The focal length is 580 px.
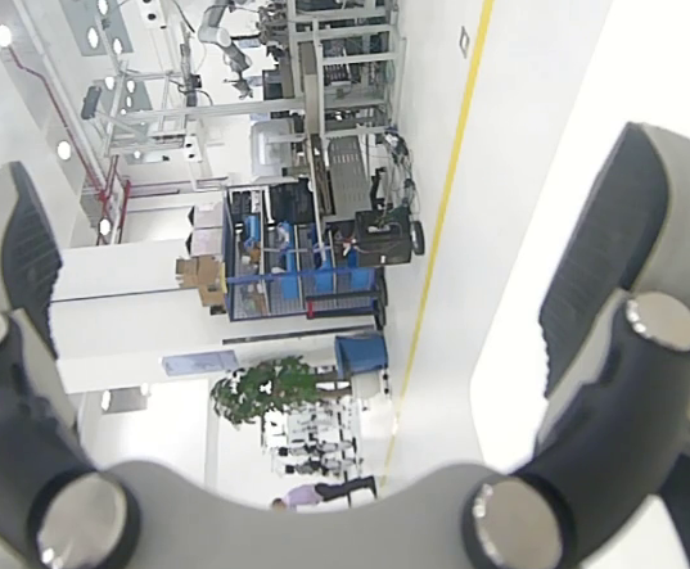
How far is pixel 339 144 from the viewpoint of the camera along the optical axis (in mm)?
4965

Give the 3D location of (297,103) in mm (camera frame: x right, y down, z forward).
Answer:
(-406, -1548, 4629)

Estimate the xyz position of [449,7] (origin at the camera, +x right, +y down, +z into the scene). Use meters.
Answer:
(0.562, -1.475, 2.806)

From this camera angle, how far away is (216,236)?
6116 millimetres

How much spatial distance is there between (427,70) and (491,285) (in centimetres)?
143.7

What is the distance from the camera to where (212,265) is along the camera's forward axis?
5.933 meters

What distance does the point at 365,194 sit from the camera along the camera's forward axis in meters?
4.893

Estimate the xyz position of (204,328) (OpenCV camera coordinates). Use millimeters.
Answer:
(-1490, 372, 6292)

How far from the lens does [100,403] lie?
25.346 feet

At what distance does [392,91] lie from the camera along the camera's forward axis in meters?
4.601

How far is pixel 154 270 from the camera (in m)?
6.410

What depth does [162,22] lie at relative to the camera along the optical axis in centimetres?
589.9

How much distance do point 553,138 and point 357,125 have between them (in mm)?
2941

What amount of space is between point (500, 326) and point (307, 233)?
5.222 m

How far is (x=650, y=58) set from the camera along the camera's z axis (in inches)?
13.58

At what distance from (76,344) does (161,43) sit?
11.370 ft

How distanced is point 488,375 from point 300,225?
5114 mm
